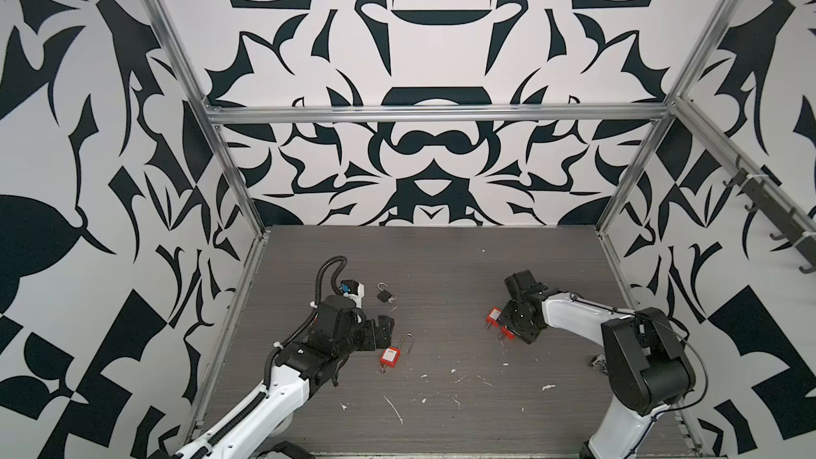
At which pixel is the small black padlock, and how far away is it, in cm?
(384, 295), 106.6 cm
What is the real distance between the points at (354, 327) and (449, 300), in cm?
40.9
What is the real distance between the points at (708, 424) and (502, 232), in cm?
75.3
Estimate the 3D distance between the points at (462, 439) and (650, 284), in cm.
70.2
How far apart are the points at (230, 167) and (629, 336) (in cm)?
109.3
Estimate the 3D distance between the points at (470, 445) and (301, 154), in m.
0.905
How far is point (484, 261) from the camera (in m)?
1.174
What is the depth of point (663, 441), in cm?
81.7
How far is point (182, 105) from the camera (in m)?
0.898
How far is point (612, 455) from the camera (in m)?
0.617
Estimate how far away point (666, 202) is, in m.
0.982
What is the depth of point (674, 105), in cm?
92.2
